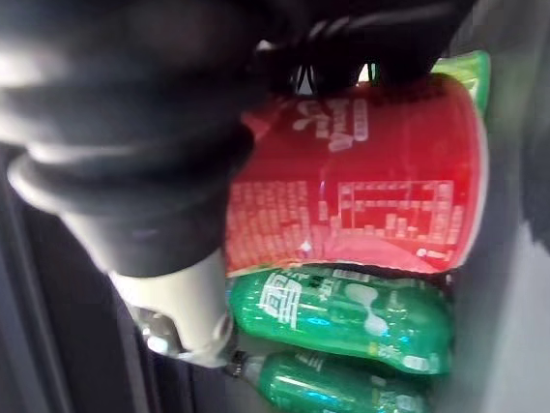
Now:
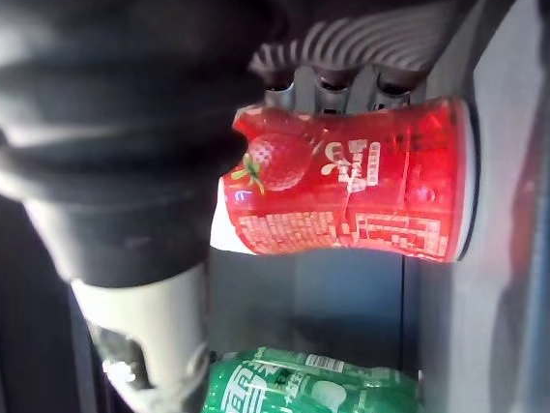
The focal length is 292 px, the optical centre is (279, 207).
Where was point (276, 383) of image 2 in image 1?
[310, 285]
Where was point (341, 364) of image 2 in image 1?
[367, 276]
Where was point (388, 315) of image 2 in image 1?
hidden
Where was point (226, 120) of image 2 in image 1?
on the gripper
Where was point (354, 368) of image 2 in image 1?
[379, 279]
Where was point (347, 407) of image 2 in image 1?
[379, 303]
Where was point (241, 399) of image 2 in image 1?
[278, 299]
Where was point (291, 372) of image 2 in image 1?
[323, 277]
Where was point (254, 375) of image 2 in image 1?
[289, 280]
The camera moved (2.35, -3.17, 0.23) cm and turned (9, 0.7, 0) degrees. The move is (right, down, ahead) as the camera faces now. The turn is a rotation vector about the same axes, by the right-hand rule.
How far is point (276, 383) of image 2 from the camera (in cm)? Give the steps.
In image 1: (310, 285)
Lens distortion: small
Without the rotation = (310, 285) rotated by (-9, -0.7, 0) degrees = (308, 337)
Disparity in y = 337 - 383 = -46 px
Pixels from centre = 337 - 207 = 130 px
Depth = (focal length * move down - pixels from centre * move ahead) / disparity = (292 * (-3.17) - 130 * 0.23) / (-46) = (-925.64 - 29.9) / (-46) = -955.54 / (-46) = 20.8 cm
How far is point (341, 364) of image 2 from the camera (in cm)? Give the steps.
In image 1: (367, 276)
Lens distortion: small
Without the rotation = (367, 276) rotated by (-9, -0.7, 0) degrees = (368, 326)
Disparity in y = 326 - 364 = -38 px
Pixels from centre = 326 - 207 = 119 px
Depth = (focal length * move down - pixels from centre * move ahead) / disparity = (292 * (-3.17) - 119 * 0.23) / (-38) = (-925.64 - 27.37) / (-38) = -953.01 / (-38) = 25.1 cm
